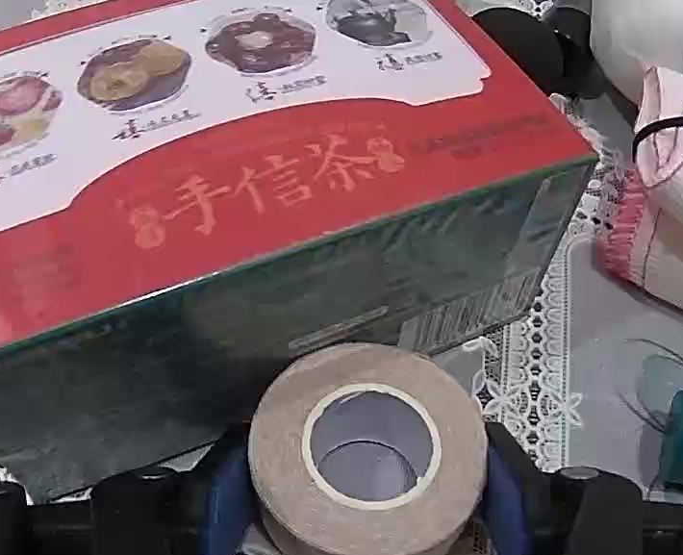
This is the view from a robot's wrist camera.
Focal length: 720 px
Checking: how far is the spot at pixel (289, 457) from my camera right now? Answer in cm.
That's 13.1cm.
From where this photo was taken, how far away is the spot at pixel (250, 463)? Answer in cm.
Close to 13.3cm.
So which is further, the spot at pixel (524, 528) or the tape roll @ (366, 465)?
The tape roll @ (366, 465) sits farther back.
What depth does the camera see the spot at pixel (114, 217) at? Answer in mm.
Estimated at 123mm.
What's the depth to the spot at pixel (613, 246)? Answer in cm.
Somewhere near 19.3cm.
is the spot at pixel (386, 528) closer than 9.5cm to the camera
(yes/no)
no
